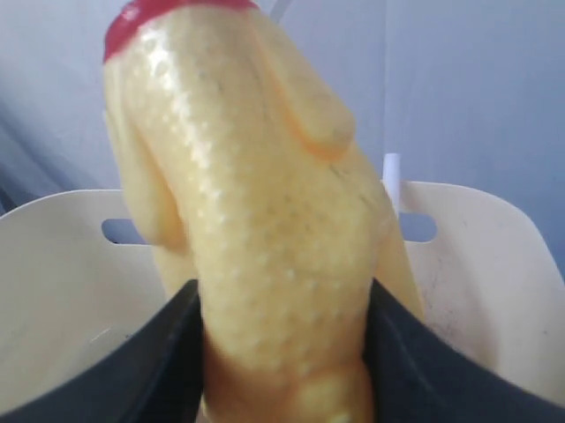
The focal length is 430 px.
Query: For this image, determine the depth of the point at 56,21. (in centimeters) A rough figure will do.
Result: 46
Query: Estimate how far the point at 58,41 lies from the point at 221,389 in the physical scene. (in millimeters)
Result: 496
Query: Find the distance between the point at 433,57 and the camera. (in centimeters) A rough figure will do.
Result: 38
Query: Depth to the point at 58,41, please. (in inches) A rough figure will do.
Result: 19
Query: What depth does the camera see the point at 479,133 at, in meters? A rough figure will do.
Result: 0.41
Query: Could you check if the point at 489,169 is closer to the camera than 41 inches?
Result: yes
